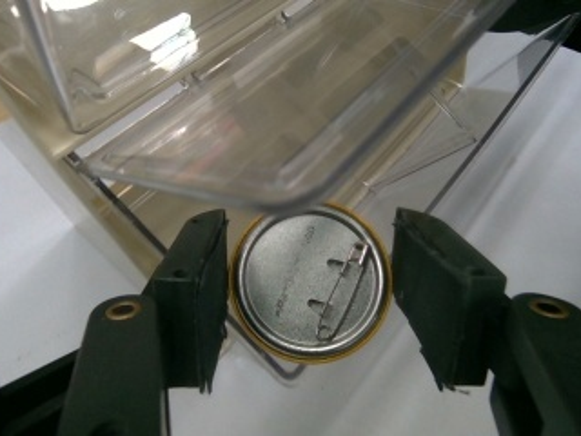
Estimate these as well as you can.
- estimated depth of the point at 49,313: 208 mm
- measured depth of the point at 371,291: 95 mm
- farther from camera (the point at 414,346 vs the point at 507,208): The point at 507,208
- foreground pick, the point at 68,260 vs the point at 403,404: The point at 403,404
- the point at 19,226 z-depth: 239 mm
